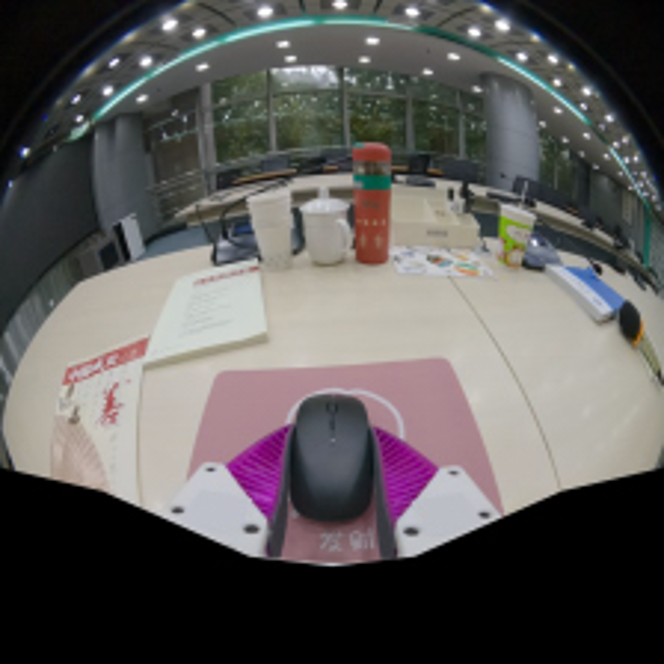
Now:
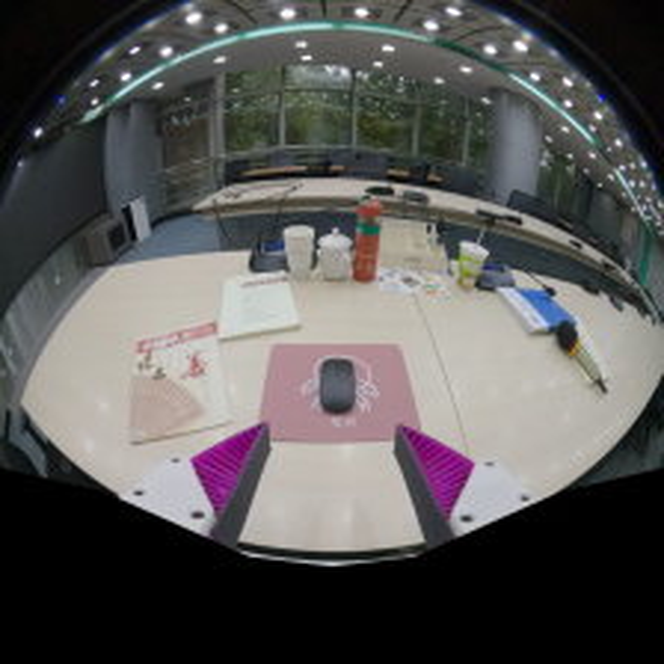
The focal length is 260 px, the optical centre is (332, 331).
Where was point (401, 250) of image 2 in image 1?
[420, 220]
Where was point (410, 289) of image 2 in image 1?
[442, 269]
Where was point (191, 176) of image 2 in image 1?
[185, 189]
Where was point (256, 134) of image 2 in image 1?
[249, 146]
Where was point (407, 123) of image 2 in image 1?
[400, 123]
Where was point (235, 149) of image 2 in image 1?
[227, 160]
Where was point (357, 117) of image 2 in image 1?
[349, 121]
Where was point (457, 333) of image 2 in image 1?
[526, 329]
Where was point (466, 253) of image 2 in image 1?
[511, 216]
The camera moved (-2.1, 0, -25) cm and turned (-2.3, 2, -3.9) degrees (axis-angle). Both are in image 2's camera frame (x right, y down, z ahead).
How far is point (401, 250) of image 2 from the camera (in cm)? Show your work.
Match in image 1: (420, 220)
Lens distortion: too large to triangulate
Depth ≈ 78.6 cm
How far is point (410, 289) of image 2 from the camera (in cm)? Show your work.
Match in image 1: (442, 269)
Lens distortion: too large to triangulate
Depth ≈ 69.8 cm
